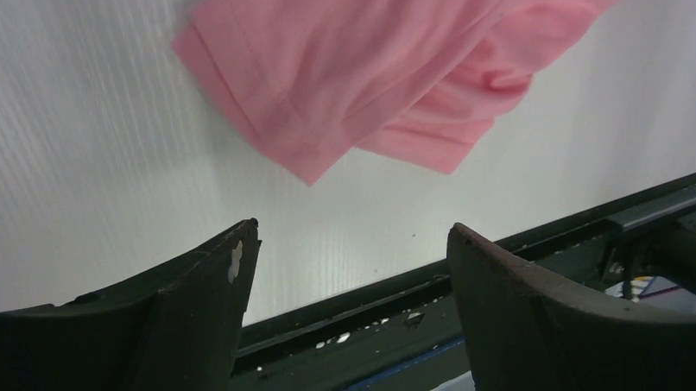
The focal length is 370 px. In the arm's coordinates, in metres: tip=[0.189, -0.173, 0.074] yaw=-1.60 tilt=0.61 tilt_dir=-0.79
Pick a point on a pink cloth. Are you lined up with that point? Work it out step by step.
Pink cloth: at (374, 63)
Where the gripper would land if lowered straight down: (298, 173)
Gap right in the picture ≈ 0.036 m
Gap up in the picture ≈ 0.057 m
Picture right, in the arm's axes = (cos(yaw), sin(yaw)) = (cos(-1.60), sin(-1.60)) = (-0.029, -1.000)
Picture up, in the arm's axes = (-sin(yaw), cos(yaw)) = (1.000, -0.029)
Move = gap right * picture right + gap up * picture up = 0.036 * (-0.029, -1.000) + 0.057 * (1.000, -0.029) = (0.056, -0.038) m
Goal = tip + move = (0.189, -0.173) + (0.056, -0.038) = (0.245, -0.211) m
Length of the move = sqrt(0.056^2 + (-0.038)^2) = 0.068 m
Lined up (within 0.02 m)? 0.068 >= 0.02, so no
